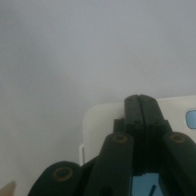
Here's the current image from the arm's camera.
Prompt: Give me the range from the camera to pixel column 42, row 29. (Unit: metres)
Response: 0.161

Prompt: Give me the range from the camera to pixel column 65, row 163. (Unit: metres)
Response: 0.063

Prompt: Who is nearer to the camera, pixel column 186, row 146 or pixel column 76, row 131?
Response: pixel column 186, row 146

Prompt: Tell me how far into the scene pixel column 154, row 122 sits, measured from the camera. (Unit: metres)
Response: 0.074

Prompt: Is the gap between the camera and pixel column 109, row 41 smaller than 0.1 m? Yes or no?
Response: no

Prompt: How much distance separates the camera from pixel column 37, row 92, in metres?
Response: 0.154

